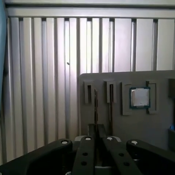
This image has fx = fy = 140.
> Let's figure out how wide the square silver processor chip seen at (139,98) is. Use mm.
34
> What depth would a depth sensor at the camera report for the tray seen at (114,120), in mm?
257
> Compute the depth of the square silver processor chip seen at (139,98) in camera coordinates. Use mm.
245
